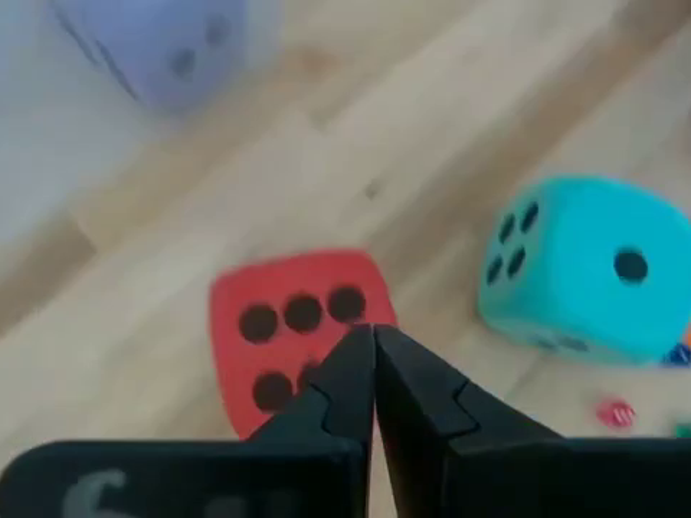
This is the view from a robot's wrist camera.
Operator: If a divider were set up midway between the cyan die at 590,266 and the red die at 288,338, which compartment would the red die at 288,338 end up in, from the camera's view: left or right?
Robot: left
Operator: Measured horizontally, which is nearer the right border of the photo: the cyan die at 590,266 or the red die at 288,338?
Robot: the cyan die
